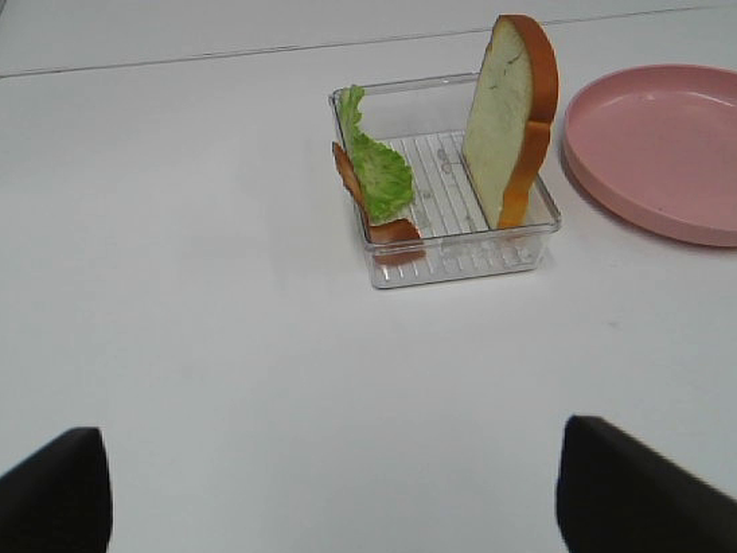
**Question:** how far is the hand from the lettuce at the finger tips
[A] 0.435 m
[B] 0.242 m
[C] 0.135 m
**Answer:** A

**Question:** How far is it, along the gripper's heading, from the fingertips to the bread slice?
[A] 0.363 m
[B] 0.538 m
**Answer:** A

**Question:** I'd like to know the vertical offset, gripper frame, from my fingers' line to the bread slice.
**Answer:** Up 0.010 m

**Question:** Would you say the bread slice is left or right of the gripper?
[A] left
[B] right
**Answer:** B

